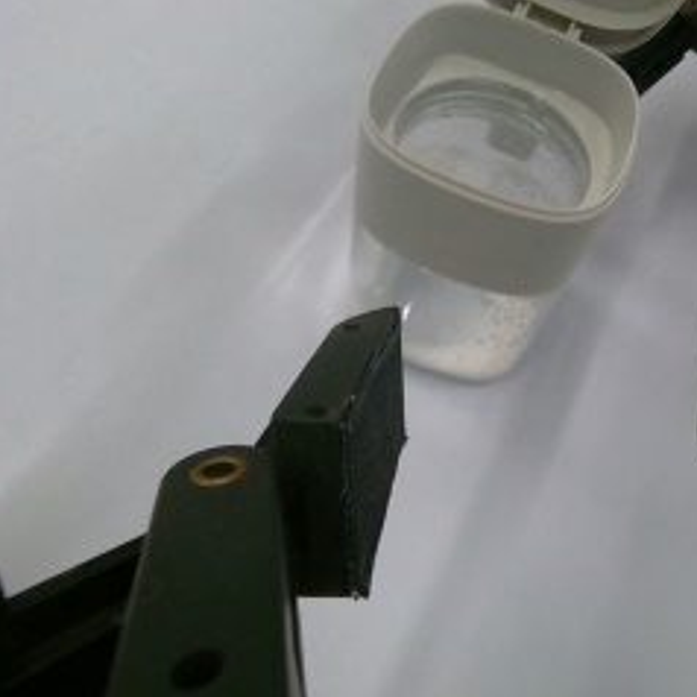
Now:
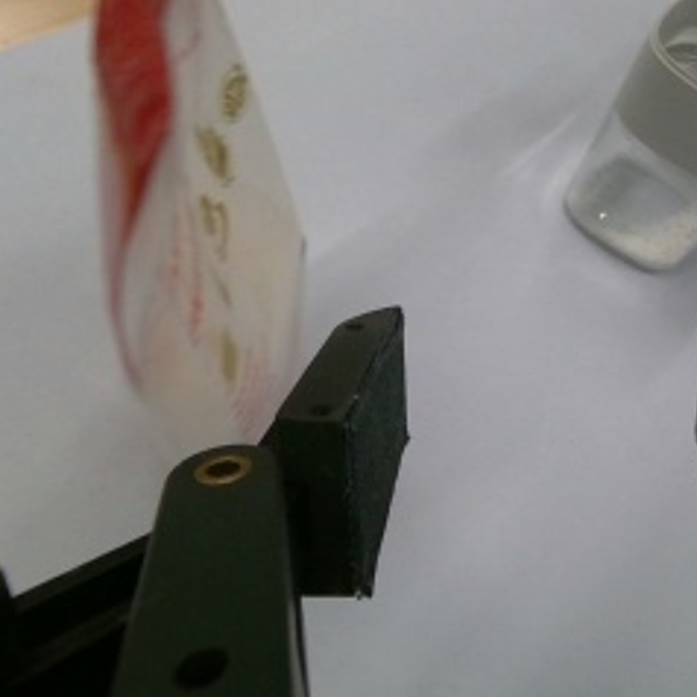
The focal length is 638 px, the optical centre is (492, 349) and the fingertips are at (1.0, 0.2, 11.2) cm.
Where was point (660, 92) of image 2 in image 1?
[404, 195]
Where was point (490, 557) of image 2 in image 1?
out of view
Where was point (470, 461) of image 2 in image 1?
out of view
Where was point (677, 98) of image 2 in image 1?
[430, 200]
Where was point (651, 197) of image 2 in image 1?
[450, 304]
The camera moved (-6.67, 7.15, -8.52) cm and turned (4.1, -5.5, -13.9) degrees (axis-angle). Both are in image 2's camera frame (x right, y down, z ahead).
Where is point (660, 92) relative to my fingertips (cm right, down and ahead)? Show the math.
Same point in image 1: (404, 195)
Lens distortion: small
Without the rotation = (404, 195) rotated by (-4.1, 5.5, 13.9) degrees = (499, 234)
Parallax in x = 499 − 660 = -161 px
Pixels from centre = 499 − 492 = 7 px
Depth = (focal length × move right − pixels from centre × move ahead) ÷ parallax = (638 × (-6.67) − 7 × (-8.52)) ÷ (-161) = (-4255.46 − (-59.64)) ÷ (-161) = -4195.82 ÷ (-161) = 26.1 cm
Right of the camera = (x − centre x) × depth ÷ focal length = (660 − 492) × 26.1 ÷ 638 = 6.9 cm
Down from the camera = (y − centre y) × depth ÷ focal length = (92 − 349) × 26.1 ÷ 638 = -10.5 cm
Offset = (right, down, depth) − fingertips = (6.9, -10.5, 26.1) − (1.0, 0.2, 11.2) = (5.9, -10.7, 14.9) cm
Would closing now pinch that exact spot? no
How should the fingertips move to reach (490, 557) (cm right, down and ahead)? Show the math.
Same point in image 1: out of view, so can't triangulate
Estimated depth ≈ 24.3 cm
Right of the camera = (x − centre x) × depth ÷ focal length = (490 − 492) × 24.3 ÷ 638 = -0.1 cm
Down from the camera = (y − centre y) × depth ÷ focal length = (557 − 349) × 24.3 ÷ 638 = 7.9 cm
Offset = (right, down, depth) − fingertips = (-0.1, 7.9, 24.3) − (1.0, 0.2, 11.2) = (-1.1, 7.7, 13.1) cm
Would closing now pinch that exact spot? no
